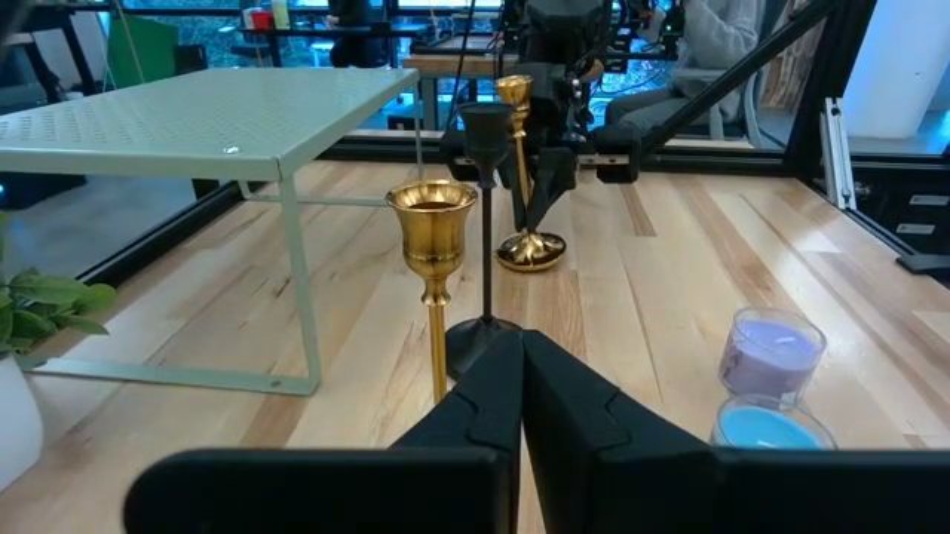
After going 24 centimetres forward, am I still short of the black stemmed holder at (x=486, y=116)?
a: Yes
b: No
b: No
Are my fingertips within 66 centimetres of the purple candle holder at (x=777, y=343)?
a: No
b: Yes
b: Yes
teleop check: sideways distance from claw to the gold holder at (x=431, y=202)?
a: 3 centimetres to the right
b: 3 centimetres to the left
b: 3 centimetres to the left
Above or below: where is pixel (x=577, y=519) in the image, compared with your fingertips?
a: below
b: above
a: below
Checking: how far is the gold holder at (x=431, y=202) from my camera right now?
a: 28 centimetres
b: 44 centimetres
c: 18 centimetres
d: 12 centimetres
c: 18 centimetres
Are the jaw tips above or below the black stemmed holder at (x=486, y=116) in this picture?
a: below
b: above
a: below
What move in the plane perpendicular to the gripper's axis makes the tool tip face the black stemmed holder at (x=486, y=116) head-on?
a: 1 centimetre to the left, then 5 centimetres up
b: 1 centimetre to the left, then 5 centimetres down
a: 1 centimetre to the left, then 5 centimetres up
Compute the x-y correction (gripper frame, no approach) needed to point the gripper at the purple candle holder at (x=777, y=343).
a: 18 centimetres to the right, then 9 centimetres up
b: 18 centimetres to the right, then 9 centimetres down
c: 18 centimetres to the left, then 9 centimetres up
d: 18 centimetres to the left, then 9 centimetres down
b: 18 centimetres to the right, then 9 centimetres down
